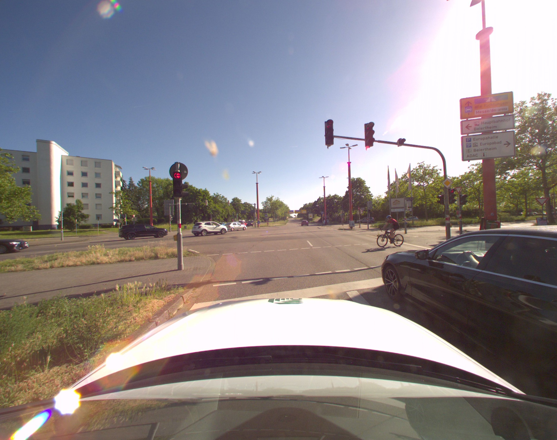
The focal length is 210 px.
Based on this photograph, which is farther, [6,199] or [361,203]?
[361,203]

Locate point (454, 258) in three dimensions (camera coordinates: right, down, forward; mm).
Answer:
(2398, 552, 2903)

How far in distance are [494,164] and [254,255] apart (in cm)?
3372

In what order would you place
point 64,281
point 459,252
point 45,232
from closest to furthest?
point 459,252 < point 64,281 < point 45,232

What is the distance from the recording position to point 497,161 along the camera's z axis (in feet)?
85.7

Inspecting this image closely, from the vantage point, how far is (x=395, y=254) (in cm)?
398

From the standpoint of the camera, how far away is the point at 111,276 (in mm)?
6294

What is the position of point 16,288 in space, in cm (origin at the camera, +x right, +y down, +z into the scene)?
(-684, 177, 535)

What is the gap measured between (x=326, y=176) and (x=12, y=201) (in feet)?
202

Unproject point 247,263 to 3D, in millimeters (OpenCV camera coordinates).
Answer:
(-1305, 1640, 7818)

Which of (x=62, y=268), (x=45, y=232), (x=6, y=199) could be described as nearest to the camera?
(x=62, y=268)

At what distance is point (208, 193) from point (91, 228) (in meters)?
29.8

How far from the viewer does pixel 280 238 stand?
56.7ft

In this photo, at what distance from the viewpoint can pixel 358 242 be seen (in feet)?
46.0

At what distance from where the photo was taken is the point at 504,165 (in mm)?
23049

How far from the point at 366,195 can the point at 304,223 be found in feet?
78.8

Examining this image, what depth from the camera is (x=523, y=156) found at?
22.9 meters

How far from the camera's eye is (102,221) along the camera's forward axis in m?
55.8

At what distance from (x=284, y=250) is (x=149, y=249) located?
6298 millimetres

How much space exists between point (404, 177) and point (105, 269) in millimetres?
43293

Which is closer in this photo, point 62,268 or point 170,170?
point 170,170

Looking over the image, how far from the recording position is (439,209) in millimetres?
70901

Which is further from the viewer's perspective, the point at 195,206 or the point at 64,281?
the point at 195,206
